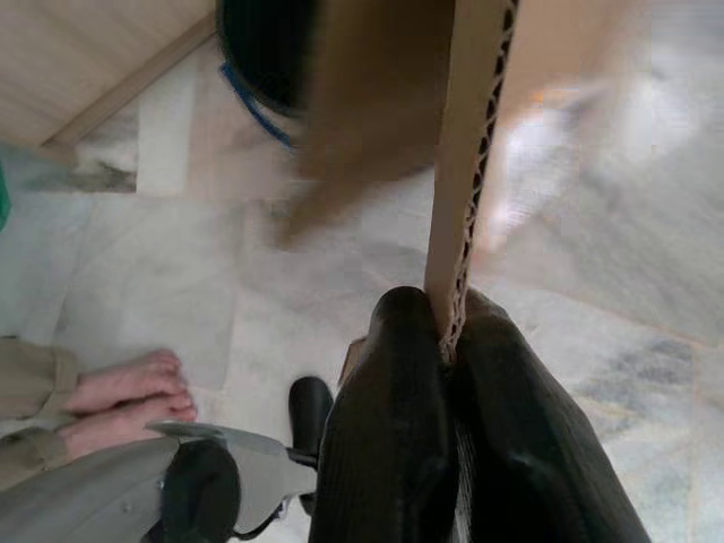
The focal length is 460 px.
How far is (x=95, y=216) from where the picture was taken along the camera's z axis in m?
0.85

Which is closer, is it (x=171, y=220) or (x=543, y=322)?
(x=543, y=322)

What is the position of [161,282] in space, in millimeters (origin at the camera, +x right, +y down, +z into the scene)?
(-350, 21, 793)

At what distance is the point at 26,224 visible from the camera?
0.90 metres

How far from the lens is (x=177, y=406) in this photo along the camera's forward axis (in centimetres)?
72.8

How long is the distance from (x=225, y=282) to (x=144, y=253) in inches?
7.15

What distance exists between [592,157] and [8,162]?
3.556ft

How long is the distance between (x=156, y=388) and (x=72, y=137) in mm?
506

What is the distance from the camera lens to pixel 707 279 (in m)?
0.58

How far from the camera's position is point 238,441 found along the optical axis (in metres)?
0.37

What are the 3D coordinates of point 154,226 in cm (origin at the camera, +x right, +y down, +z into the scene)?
(-37.2, -7.8, 81.3)

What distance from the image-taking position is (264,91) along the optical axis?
0.50 metres

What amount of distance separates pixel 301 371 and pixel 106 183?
52.7cm

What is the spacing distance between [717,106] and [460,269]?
0.74 m

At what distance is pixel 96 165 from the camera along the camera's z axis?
2.845ft

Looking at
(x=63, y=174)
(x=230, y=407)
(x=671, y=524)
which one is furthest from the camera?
(x=63, y=174)

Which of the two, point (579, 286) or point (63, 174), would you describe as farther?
point (63, 174)

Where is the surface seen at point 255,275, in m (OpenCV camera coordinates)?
(-0.174, 0.009, 0.739)

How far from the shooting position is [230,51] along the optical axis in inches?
18.52

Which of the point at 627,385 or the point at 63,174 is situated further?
the point at 63,174

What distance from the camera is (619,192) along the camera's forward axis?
0.62m

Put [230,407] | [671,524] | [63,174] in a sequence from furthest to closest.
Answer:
[63,174], [230,407], [671,524]

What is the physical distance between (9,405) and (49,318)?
11.65 inches
